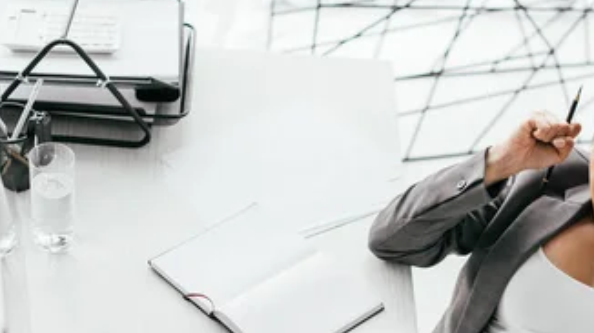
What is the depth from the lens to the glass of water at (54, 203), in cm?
197.1
